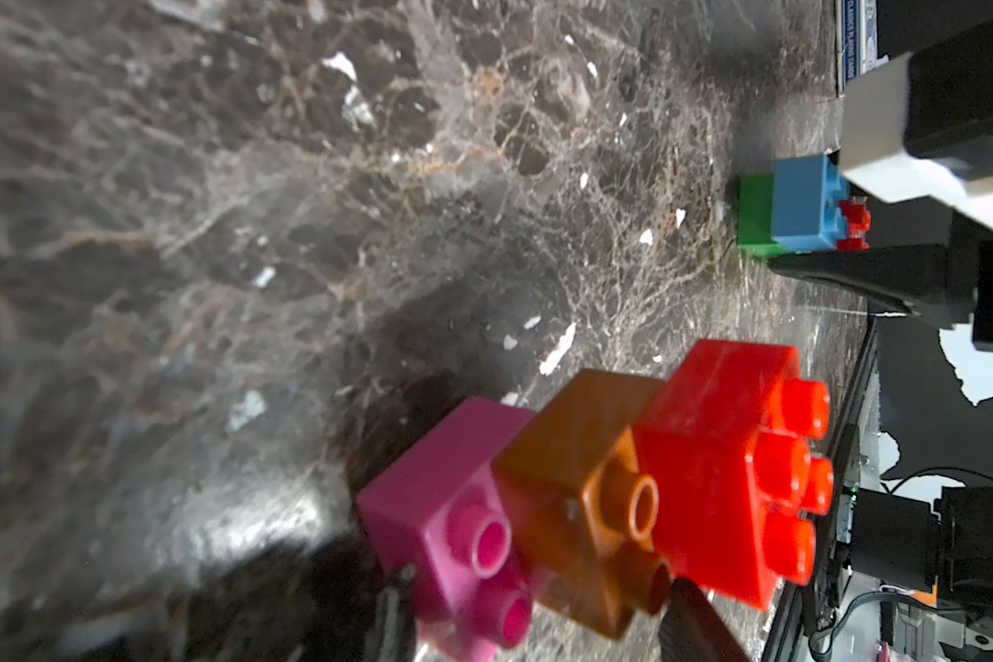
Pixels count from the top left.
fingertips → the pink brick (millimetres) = 26
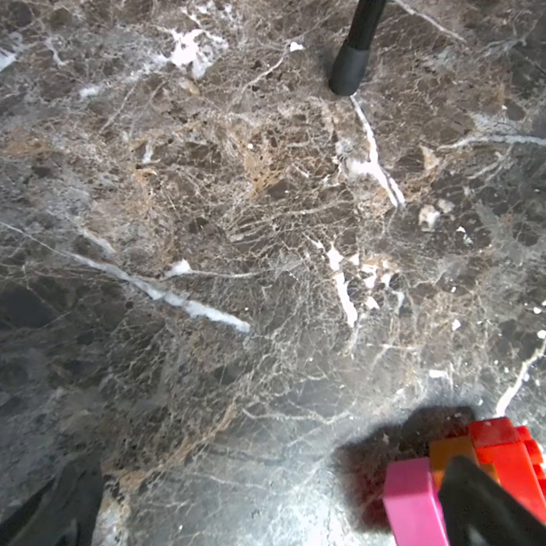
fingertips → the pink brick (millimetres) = 83
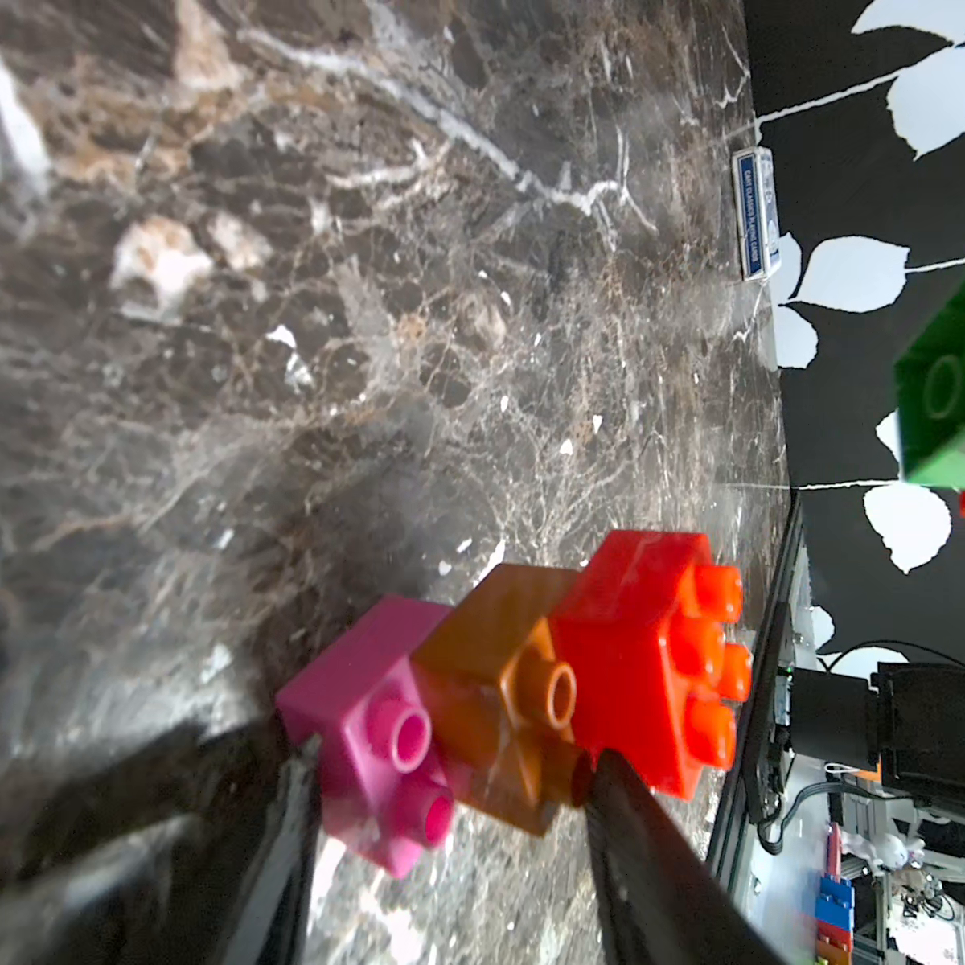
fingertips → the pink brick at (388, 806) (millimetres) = 11
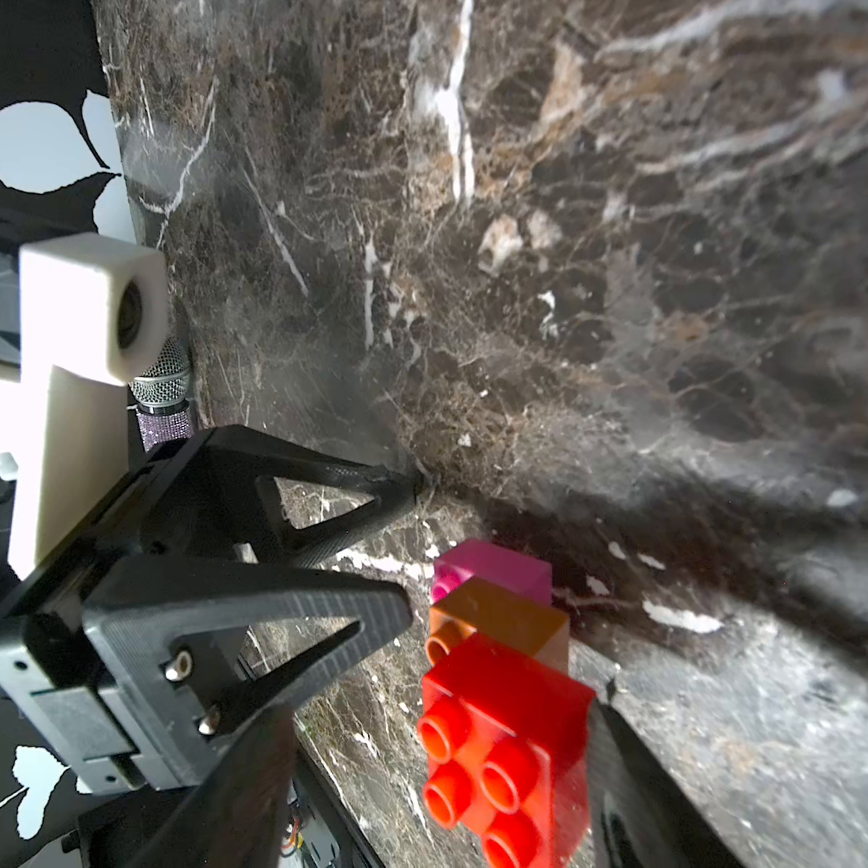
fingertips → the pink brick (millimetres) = 59
